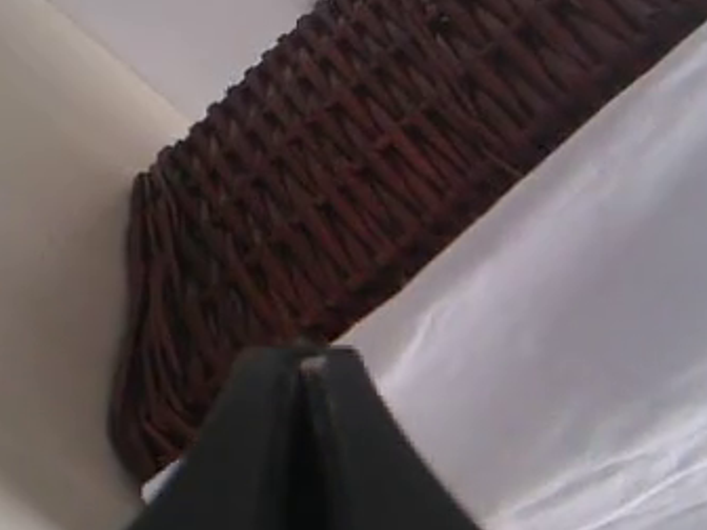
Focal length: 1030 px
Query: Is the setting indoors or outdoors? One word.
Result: Indoors
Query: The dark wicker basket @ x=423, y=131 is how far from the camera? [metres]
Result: 0.389 metres
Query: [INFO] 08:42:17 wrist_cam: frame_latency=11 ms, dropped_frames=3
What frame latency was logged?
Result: 11 ms
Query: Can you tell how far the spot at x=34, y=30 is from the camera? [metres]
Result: 0.608 metres
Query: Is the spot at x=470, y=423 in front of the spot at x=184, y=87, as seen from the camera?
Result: yes
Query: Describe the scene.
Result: A dark reddish-brown woven wicker item stands at a slant against a plain pale background. Smooth white material with a few creases fills the lower right. Dark, blurry gripper fingers reach in from the bottom edge.
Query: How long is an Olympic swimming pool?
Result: An Olympic swimming pool is 50 metres long.
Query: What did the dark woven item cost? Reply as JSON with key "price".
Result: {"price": "can't tell from the photo"}
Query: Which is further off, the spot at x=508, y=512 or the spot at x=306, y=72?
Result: the spot at x=306, y=72
